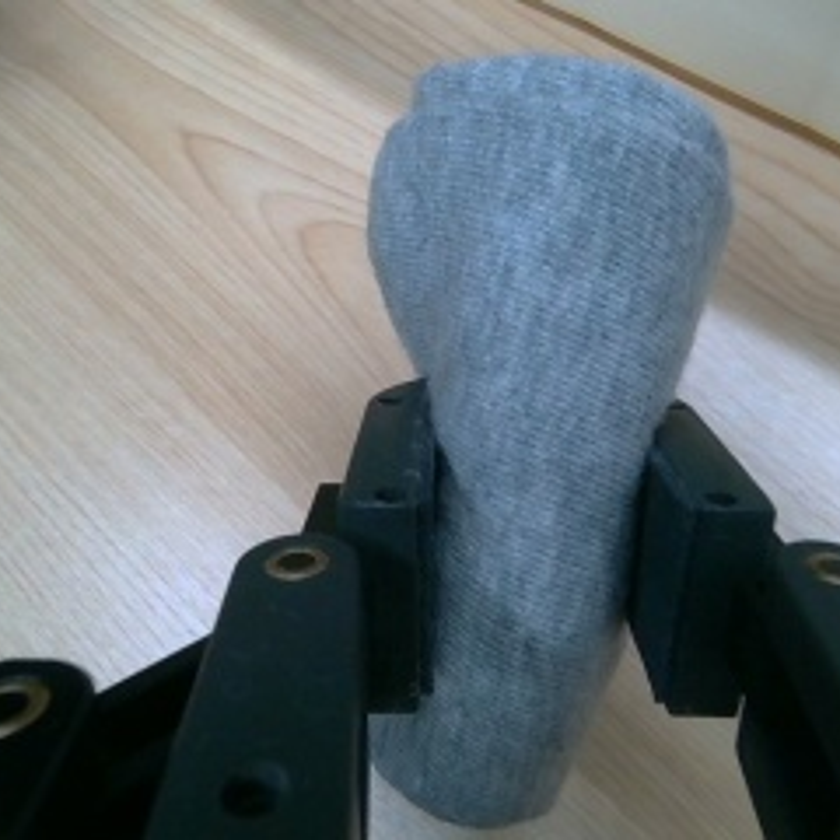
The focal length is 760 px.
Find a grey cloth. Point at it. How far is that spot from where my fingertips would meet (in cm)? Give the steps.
Where the fingertips would meet: pixel (520, 478), depth ~ 11.2 cm
Grey cloth: pixel (551, 190), depth ~ 8.0 cm
Forward = object depth - fingertip depth = 8.0 - 11.2 = -3.2 cm
Right of the fingertips ~ 0.1 cm
Down from the fingertips ~ -3.3 cm
Total distance = sqrt(forward**2 + right**2 + down**2) = sqrt((-3.2)**2 + 0.1**2 + (-3.3)**2) = 4.6 cm
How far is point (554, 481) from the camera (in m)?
0.085
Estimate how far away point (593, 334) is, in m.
0.082
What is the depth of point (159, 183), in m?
0.187
